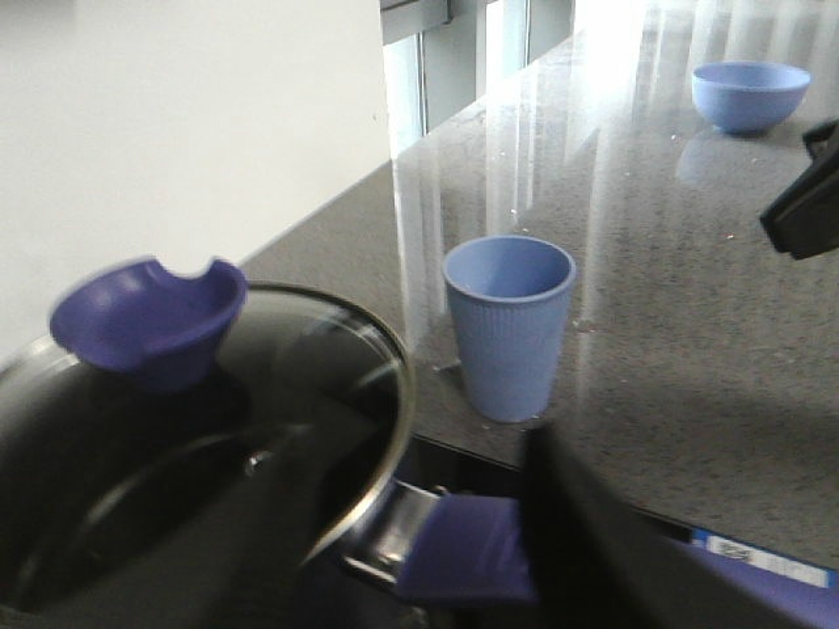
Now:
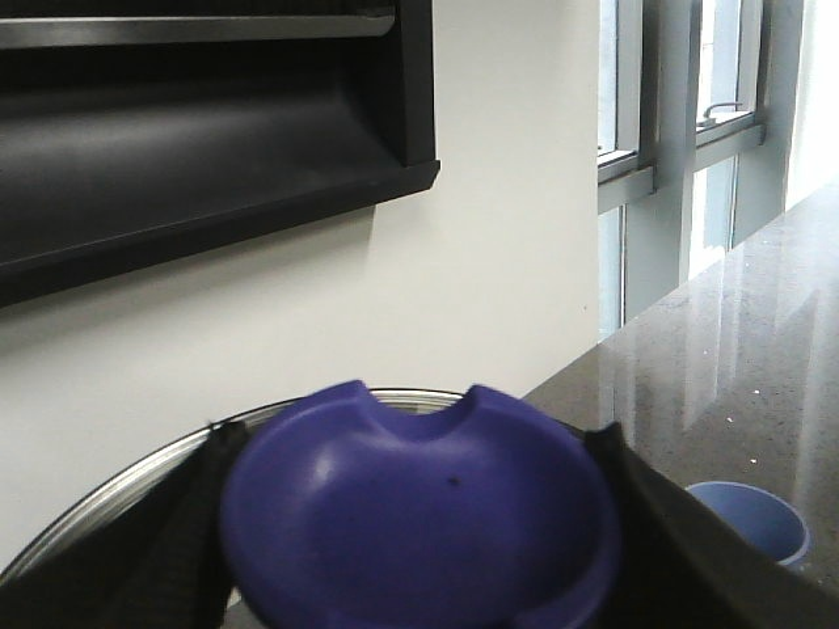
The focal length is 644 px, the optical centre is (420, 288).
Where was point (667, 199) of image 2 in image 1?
[463, 29]
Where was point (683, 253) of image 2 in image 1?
[480, 88]
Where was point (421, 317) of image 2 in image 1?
[170, 108]
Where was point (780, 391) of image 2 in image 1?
[560, 183]
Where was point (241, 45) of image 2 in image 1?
out of view
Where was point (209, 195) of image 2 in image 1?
out of view
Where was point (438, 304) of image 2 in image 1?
[191, 94]
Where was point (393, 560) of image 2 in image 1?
moved
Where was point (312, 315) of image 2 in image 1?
[4, 88]
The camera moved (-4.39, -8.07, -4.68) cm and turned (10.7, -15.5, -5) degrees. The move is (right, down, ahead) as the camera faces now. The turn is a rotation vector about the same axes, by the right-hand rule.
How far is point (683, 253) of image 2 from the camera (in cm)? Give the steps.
Match in image 1: (480, 88)
Lens distortion: small
Without the rotation = (480, 88) rotated by (-10.7, 15.5, 5) degrees = (672, 220)
Shift in y = 220 - 253 = -33 px
Pixels from centre = 220 - 288 = -68 px
Depth = (focal length * move down - pixels from centre * move ahead) / shift = (644 * (-8.07) - (-68) * (-4.68)) / (-33) = (-5197.08 - 318.24) / (-33) = -5515.32 / (-33) = 167.1 cm
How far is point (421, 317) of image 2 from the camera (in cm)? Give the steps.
Match in image 1: (170, 108)
Lens distortion: small
Without the rotation = (170, 108) rotated by (-10.7, 15.5, 5) degrees = (371, 228)
Shift in y = 228 - 317 = -89 px
Pixels from centre = 228 - 288 = -60 px
Depth = (focal length * move down - pixels from centre * move ahead) / shift = (644 * (-8.07) - (-60) * (-4.68)) / (-89) = (-5197.08 - 280.8) / (-89) = -5477.88 / (-89) = 61.5 cm
